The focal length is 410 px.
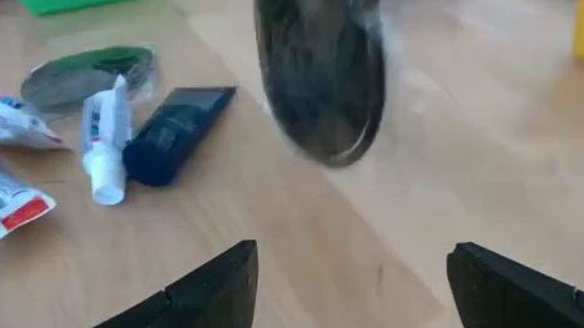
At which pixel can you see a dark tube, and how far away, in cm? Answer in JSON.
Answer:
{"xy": [176, 132], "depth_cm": 22.5}

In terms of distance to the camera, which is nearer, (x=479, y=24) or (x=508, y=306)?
(x=508, y=306)

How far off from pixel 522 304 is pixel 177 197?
17.7 cm

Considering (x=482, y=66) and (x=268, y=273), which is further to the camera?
(x=482, y=66)

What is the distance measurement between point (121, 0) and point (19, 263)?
0.329 m

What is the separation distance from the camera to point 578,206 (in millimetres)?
182

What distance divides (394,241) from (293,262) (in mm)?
47

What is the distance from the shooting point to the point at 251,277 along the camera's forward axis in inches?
3.76

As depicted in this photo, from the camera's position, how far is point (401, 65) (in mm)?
288

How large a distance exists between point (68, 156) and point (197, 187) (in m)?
0.092

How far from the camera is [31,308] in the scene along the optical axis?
0.574 ft

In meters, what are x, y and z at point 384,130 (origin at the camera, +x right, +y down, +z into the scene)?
(0.055, -0.020, 0.237)

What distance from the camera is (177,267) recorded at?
18.2 cm

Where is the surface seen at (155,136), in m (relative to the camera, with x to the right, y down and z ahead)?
(-0.071, -0.014, 0.217)

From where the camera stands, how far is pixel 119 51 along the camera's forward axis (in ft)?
1.115

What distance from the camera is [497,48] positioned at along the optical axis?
0.959ft

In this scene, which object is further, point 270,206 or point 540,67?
point 540,67

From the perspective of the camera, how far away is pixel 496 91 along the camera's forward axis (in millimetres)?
255
